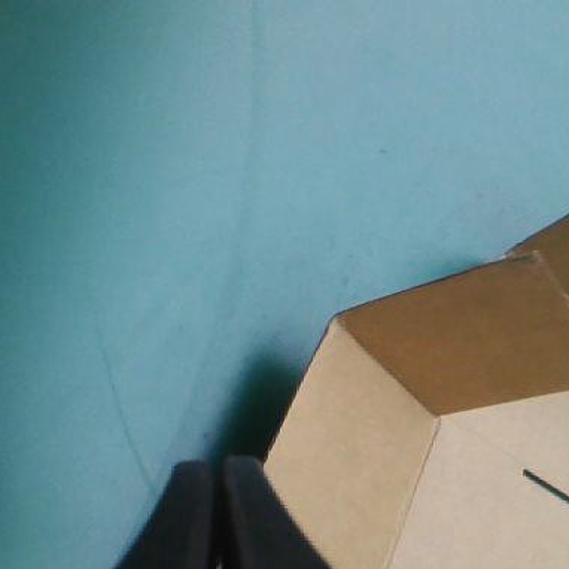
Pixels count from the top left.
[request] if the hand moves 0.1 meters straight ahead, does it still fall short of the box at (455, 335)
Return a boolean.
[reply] True
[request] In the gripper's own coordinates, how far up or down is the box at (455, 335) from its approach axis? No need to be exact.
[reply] 0.05 meters down.
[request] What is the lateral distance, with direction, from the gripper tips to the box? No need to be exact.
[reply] 0.11 meters to the right.
